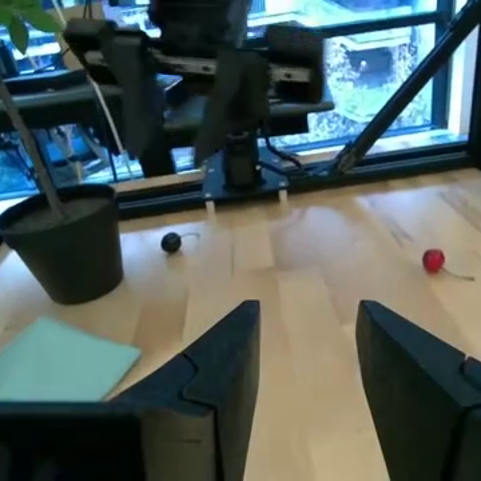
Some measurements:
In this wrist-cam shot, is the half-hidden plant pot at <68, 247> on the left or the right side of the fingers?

Left, that's it.

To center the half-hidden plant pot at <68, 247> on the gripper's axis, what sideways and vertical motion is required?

Move the gripper 0.210 meters left and 0.091 meters down.

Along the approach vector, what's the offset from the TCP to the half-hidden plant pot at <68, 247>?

Looks like 0.298 meters.

